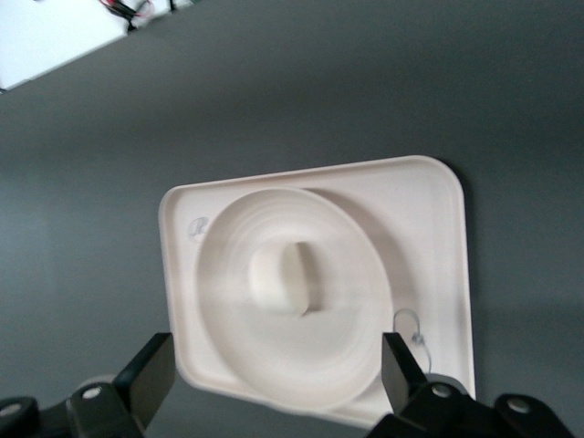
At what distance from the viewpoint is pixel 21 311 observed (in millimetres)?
564

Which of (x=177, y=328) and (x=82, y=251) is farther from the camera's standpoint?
(x=82, y=251)

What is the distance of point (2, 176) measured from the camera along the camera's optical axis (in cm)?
55.7

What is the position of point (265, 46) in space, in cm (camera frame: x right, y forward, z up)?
(-2.7, 32.4, 16.0)

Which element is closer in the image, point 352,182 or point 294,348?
point 352,182

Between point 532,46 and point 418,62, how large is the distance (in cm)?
7.3

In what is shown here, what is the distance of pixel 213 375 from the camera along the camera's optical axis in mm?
383

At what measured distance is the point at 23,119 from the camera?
517 millimetres

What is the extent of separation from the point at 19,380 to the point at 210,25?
2.091 feet

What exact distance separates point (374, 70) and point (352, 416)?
0.294 meters

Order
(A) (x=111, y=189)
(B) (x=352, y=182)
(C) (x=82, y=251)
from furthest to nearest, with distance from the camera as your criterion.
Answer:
(C) (x=82, y=251) > (A) (x=111, y=189) > (B) (x=352, y=182)

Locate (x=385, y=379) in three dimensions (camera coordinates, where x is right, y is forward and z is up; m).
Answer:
(0.037, 0.142, -0.064)

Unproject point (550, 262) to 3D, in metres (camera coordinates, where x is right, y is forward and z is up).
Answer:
(0.175, 0.238, -0.029)

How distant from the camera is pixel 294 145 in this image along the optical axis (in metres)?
0.319

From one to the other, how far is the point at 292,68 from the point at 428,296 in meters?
0.224

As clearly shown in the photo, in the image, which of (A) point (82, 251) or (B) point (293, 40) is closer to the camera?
(B) point (293, 40)

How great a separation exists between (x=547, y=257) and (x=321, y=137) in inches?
7.50

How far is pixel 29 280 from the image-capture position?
1.790ft

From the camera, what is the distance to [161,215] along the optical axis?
0.398 meters

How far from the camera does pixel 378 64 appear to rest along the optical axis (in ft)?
0.917

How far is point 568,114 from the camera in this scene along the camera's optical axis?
22.8 cm

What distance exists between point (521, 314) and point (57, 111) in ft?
1.900

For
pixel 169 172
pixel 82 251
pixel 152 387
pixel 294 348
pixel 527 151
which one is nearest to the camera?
pixel 152 387
